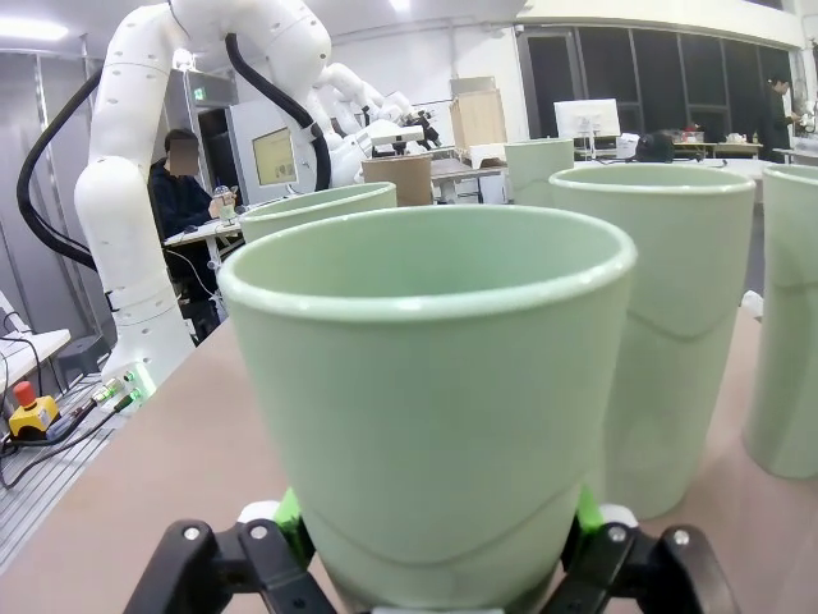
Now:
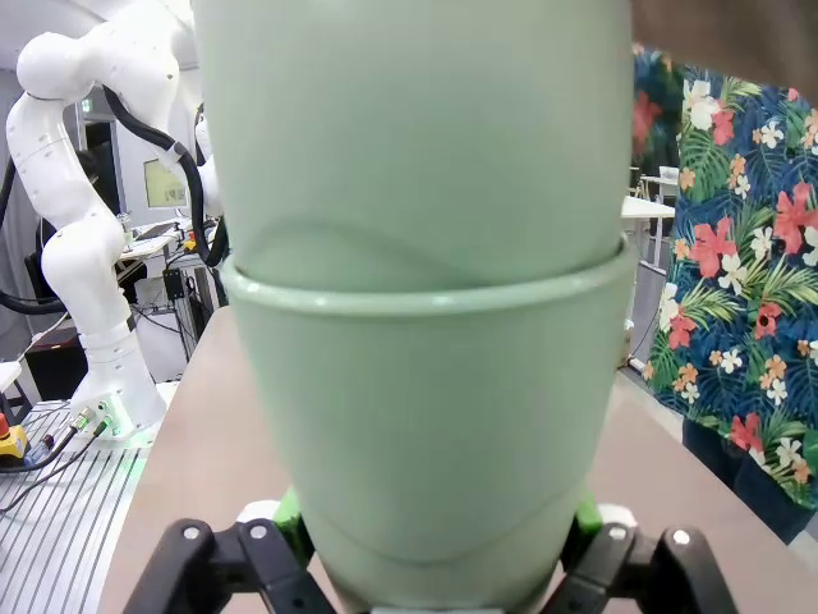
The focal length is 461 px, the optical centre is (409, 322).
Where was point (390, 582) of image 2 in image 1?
moved
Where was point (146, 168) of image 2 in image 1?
[255, 145]
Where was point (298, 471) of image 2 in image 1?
on the gripper
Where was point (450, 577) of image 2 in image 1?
moved
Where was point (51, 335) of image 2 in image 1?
hidden
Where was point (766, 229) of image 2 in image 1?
out of view
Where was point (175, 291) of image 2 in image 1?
hidden
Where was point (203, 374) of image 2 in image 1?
[227, 338]
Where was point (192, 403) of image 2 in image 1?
[195, 374]
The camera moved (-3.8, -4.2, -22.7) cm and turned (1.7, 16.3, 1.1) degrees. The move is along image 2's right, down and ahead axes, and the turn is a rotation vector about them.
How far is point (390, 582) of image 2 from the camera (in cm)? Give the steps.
Match in image 1: it moved, so can't triangulate
Estimated depth ≈ 8.5 cm
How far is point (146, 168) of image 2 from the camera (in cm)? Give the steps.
Match in image 1: (255, 145)
Lens distortion: too large to triangulate
Estimated depth ≈ 299.6 cm
